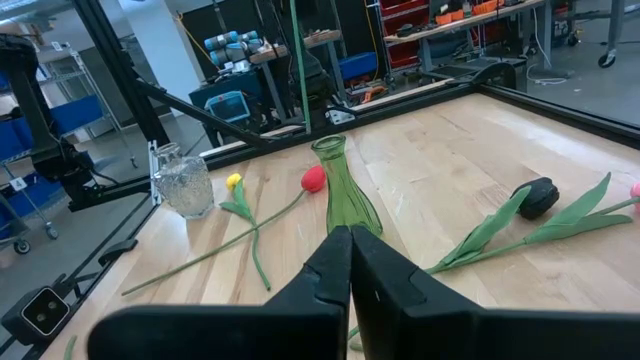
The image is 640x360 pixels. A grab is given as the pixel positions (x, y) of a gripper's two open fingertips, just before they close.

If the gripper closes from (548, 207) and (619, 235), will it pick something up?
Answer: No

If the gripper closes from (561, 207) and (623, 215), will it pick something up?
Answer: Yes

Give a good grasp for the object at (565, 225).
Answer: [[565, 204], [616, 229]]

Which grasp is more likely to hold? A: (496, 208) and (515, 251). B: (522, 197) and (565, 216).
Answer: A

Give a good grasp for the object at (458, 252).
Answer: [[476, 221], [511, 246]]

